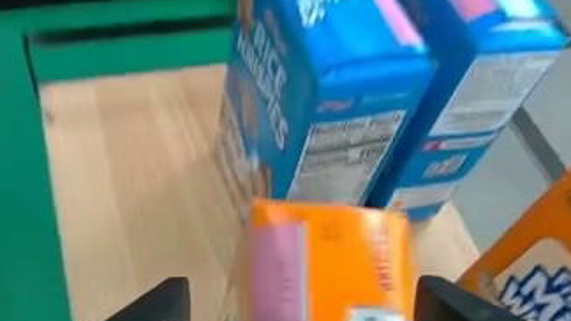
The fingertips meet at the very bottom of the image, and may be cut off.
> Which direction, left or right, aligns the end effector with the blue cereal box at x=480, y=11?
right
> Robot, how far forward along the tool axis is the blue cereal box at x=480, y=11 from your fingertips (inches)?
roughly 4.1 inches
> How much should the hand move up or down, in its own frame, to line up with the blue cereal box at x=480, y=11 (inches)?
2.0 inches up
